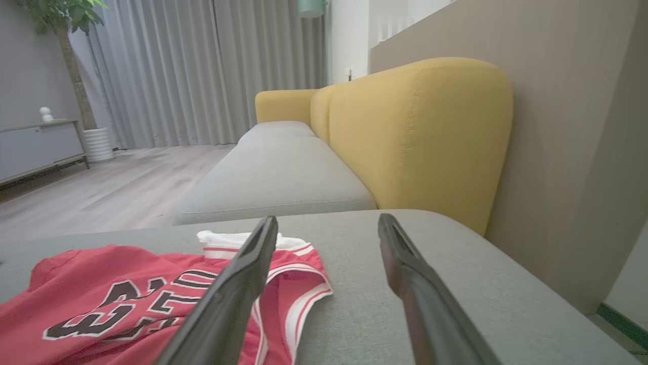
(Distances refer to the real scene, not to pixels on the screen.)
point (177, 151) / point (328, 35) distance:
233 cm
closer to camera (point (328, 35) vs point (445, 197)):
point (445, 197)
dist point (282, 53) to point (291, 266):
362 cm
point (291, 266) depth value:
27 cm
